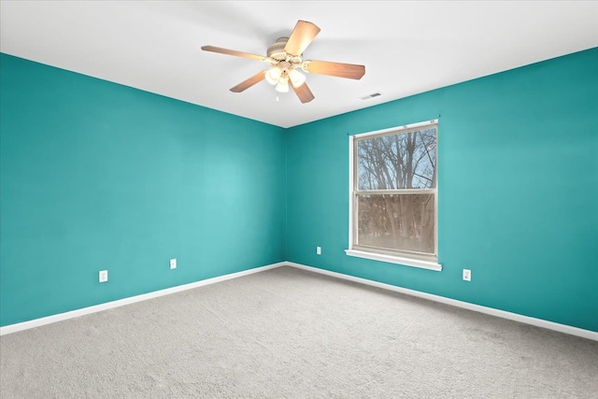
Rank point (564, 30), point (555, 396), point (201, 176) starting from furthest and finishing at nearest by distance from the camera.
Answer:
1. point (201, 176)
2. point (564, 30)
3. point (555, 396)

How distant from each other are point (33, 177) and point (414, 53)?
3706 millimetres

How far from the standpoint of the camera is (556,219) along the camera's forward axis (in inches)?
104

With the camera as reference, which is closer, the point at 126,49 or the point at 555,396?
the point at 555,396

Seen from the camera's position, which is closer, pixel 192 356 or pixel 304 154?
pixel 192 356

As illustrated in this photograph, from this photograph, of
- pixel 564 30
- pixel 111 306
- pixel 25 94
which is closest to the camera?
pixel 564 30

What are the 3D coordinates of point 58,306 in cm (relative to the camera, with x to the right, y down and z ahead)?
(-237, 105, 281)

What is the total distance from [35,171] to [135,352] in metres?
1.96

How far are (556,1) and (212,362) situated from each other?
342cm

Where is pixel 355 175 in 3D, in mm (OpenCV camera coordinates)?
(857, -368, 4332)

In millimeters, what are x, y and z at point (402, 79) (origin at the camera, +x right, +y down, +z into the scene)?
(1130, -1309, 3125)

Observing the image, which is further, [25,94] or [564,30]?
[25,94]

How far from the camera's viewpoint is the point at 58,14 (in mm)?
2016

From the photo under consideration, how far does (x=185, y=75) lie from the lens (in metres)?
3.00

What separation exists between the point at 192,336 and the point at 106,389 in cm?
75

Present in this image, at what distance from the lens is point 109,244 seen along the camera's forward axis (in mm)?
3158

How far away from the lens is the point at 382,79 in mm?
3131

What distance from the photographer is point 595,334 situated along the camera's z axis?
8.01ft

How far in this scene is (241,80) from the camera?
3.13 meters

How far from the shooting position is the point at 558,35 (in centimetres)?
227

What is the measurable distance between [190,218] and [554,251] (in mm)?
4047

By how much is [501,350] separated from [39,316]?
4089mm

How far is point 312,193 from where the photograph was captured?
187 inches
